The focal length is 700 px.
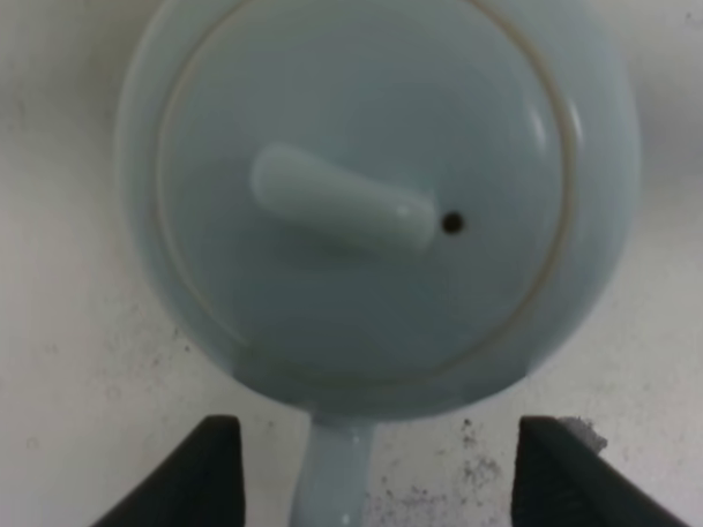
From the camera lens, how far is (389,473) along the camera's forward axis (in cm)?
17.1

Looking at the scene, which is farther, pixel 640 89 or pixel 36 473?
pixel 36 473

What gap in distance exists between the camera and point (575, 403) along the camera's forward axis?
0.530 feet

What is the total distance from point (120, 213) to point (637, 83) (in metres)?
0.117

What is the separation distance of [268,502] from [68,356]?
61mm

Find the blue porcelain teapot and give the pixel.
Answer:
[371, 195]

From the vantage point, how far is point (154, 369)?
17.2 cm

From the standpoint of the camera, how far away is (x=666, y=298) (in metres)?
0.154

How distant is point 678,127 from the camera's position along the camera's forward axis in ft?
0.479

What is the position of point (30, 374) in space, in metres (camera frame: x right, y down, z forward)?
(-0.079, 0.027, 0.176)

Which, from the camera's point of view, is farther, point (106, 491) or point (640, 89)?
point (106, 491)

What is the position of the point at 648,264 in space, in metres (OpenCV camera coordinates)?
(0.064, 0.000, 0.153)

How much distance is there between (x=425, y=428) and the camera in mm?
167

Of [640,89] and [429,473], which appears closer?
[640,89]

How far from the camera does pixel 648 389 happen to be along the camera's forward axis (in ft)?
0.521

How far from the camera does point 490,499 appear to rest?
16.9cm

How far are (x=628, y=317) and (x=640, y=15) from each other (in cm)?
6.4
